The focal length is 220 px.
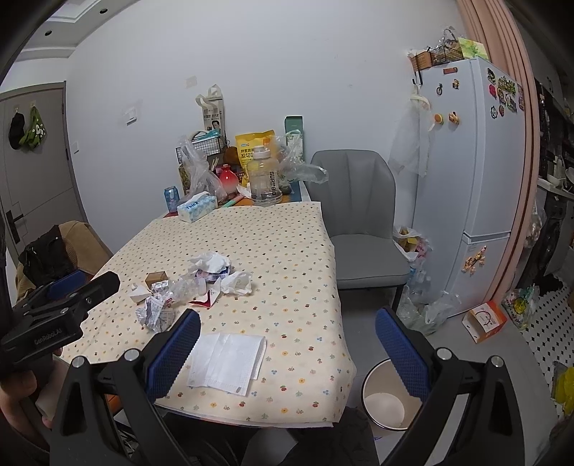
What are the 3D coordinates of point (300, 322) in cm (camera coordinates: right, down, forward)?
(2.1, 12.3, 33.9)

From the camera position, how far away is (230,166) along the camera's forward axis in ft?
3.531

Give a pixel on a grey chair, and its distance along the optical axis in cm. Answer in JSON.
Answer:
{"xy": [359, 222], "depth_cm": 118.4}

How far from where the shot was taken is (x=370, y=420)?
1.366 ft

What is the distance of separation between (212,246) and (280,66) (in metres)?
1.057

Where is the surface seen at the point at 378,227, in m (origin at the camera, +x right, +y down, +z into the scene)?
(0.505, -0.100, 1.141)

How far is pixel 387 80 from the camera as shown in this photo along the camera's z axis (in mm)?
910

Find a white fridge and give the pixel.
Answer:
(477,186)

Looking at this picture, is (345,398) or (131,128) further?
(131,128)

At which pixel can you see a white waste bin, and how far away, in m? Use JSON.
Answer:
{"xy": [386, 396], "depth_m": 0.626}

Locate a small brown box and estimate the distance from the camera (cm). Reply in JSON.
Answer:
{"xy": [156, 278], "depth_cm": 42.8}

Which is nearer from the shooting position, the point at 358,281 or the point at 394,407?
the point at 394,407

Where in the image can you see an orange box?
(484, 321)

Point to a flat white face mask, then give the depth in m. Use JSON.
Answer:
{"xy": [228, 360], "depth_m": 0.267}

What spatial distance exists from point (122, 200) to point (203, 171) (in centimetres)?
98.0

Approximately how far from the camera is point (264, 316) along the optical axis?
35.7 centimetres

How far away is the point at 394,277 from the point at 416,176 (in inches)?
29.60

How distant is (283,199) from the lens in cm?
90.0

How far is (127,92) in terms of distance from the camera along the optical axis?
0.911 meters

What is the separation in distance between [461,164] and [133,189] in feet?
6.535

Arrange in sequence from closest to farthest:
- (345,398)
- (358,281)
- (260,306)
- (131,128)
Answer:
(345,398)
(260,306)
(358,281)
(131,128)

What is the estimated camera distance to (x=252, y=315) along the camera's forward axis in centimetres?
36.0

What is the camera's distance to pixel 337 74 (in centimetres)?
92.7
